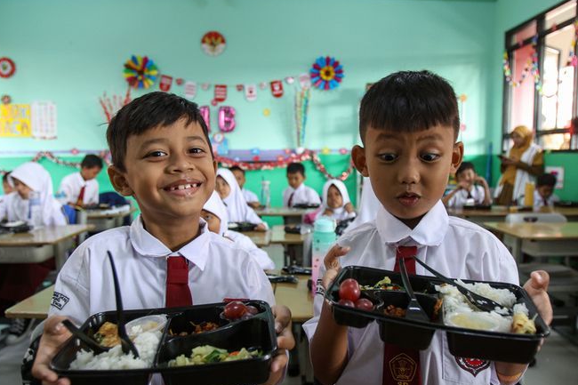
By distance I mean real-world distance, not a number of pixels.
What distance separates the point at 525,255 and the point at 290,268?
3542 millimetres

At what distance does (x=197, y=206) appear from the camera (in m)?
1.03

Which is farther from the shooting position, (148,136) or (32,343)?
(32,343)

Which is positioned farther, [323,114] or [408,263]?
[323,114]

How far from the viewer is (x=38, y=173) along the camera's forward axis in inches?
181

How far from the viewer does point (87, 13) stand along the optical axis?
675cm

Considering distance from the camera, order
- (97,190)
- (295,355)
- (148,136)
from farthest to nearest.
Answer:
(97,190) → (295,355) → (148,136)

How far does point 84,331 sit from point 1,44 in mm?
7609

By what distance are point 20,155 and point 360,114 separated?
7158mm

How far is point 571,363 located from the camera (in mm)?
2809

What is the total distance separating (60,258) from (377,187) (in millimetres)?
3381

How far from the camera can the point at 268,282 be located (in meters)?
1.14

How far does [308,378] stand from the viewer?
2.08m

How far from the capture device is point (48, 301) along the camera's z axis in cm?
203

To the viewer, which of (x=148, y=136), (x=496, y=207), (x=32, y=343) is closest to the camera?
(x=148, y=136)

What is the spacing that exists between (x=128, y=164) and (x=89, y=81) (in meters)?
6.53

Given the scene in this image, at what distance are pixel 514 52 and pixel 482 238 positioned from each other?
6417 mm

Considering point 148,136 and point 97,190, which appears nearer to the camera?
point 148,136

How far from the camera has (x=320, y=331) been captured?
3.08 ft

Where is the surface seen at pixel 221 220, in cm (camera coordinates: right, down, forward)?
(-40, 17, 261)

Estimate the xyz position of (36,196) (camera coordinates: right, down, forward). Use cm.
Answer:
(-254, 6, 453)

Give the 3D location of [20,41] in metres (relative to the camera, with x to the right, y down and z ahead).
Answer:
(-4.00, -2.25, 6.83)

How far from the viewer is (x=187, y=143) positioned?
3.33 ft
